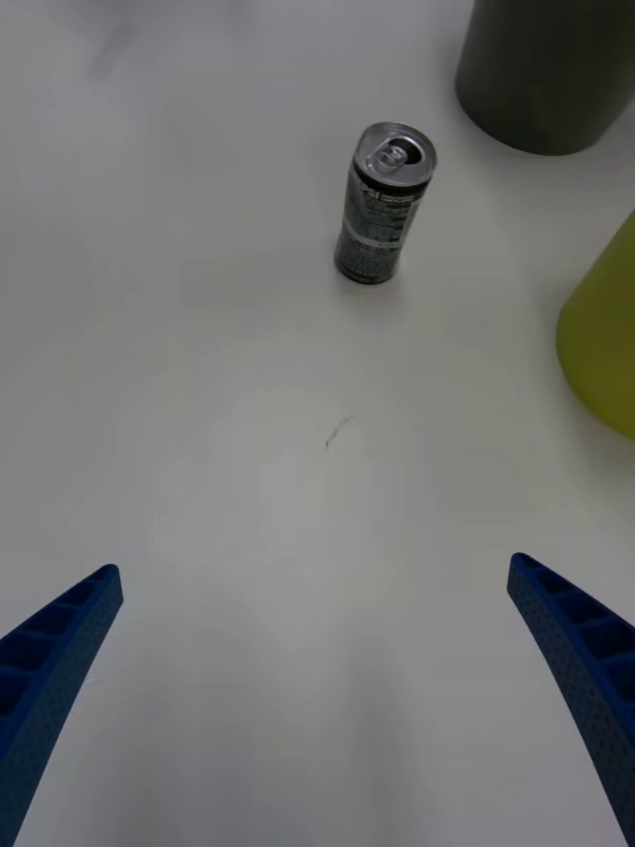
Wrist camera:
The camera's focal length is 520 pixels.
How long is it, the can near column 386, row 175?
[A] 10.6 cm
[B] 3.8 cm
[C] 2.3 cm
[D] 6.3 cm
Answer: [A] 10.6 cm
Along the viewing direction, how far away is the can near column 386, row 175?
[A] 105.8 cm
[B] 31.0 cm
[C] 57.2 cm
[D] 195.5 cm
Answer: [B] 31.0 cm
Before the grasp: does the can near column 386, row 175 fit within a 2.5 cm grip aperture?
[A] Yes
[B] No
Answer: [B] No
